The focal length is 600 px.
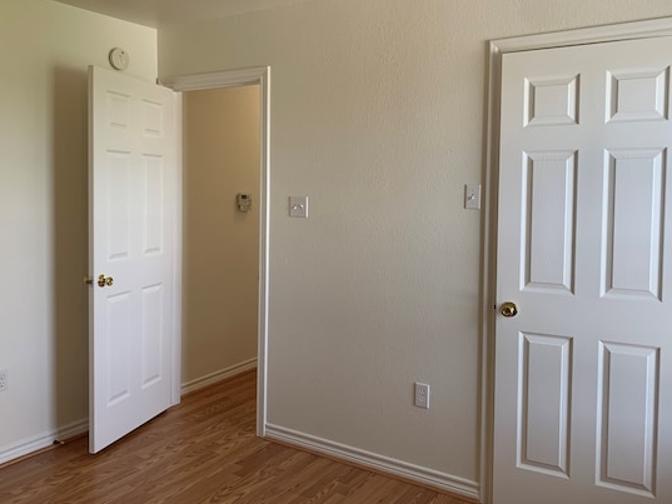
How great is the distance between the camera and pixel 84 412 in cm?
347

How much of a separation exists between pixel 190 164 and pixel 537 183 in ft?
7.99

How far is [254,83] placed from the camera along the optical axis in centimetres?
331

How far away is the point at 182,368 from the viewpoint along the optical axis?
4.09m

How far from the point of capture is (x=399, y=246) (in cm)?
289

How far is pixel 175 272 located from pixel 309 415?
1275mm

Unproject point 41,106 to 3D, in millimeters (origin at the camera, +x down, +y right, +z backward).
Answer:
(-763, -1545, -3113)

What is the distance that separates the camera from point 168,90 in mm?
3597

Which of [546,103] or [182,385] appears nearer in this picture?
[546,103]

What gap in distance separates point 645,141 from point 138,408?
293cm

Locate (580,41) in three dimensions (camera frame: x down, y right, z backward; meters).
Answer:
(-0.84, 0.98, -2.37)

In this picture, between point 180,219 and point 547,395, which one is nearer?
point 547,395

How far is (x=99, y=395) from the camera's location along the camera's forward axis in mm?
3164

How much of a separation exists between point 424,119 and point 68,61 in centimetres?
198

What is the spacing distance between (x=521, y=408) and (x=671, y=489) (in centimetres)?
61

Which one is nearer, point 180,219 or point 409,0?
point 409,0

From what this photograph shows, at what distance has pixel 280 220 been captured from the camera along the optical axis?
3289mm

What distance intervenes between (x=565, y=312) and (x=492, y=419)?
0.59 meters

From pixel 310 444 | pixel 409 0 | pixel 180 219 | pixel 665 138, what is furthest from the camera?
pixel 180 219

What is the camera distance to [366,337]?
3.04 metres

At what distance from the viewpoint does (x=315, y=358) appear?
322cm

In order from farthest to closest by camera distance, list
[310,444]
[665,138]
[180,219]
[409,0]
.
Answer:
[180,219] > [310,444] > [409,0] > [665,138]

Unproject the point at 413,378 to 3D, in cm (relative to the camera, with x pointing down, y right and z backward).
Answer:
(61, 37, -290)
